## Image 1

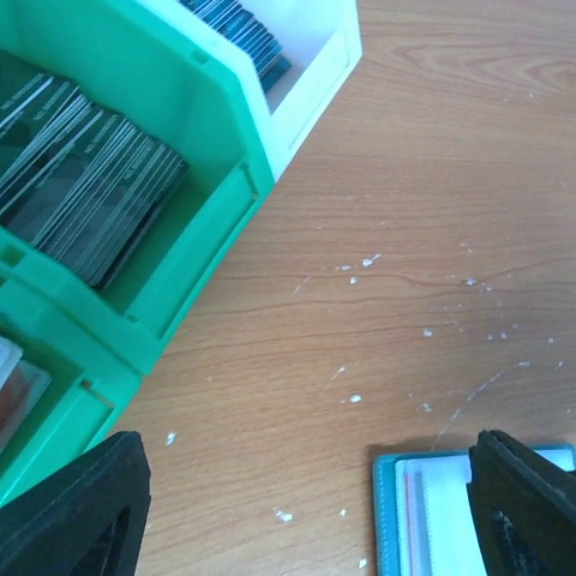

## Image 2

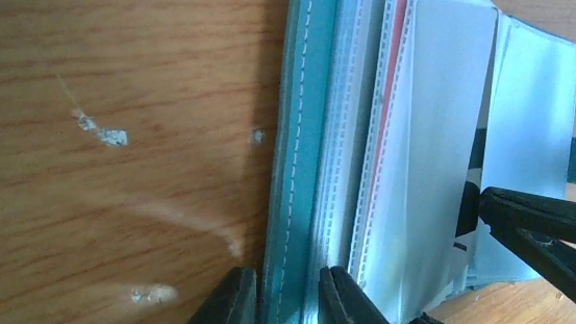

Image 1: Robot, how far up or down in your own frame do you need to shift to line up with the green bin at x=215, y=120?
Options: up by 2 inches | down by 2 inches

up by 2 inches

